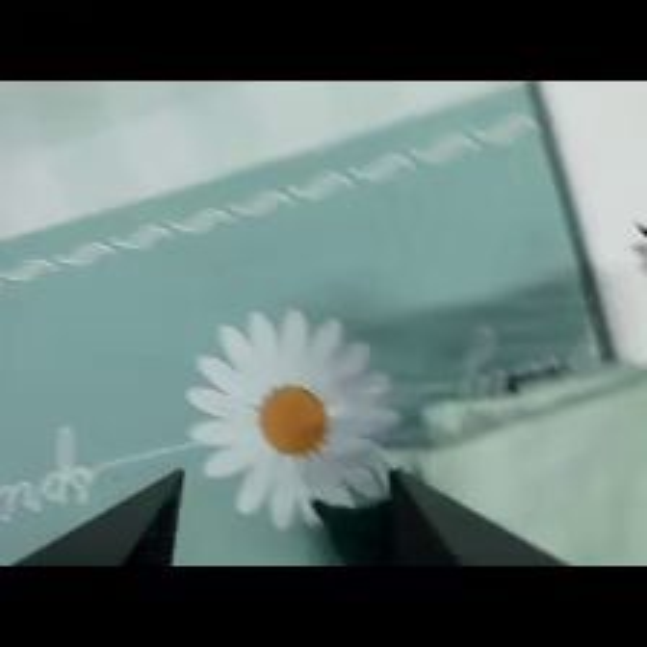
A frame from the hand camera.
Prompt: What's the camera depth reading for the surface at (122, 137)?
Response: Approx. 15 inches.

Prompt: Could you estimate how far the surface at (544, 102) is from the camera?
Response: Approx. 14 inches.

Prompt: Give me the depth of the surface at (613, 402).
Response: Approx. 14 inches.

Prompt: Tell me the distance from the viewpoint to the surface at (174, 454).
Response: Approx. 15 inches.

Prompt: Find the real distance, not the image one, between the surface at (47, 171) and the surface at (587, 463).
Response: Approx. 14 inches.

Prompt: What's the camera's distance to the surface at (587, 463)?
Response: Approx. 15 inches.

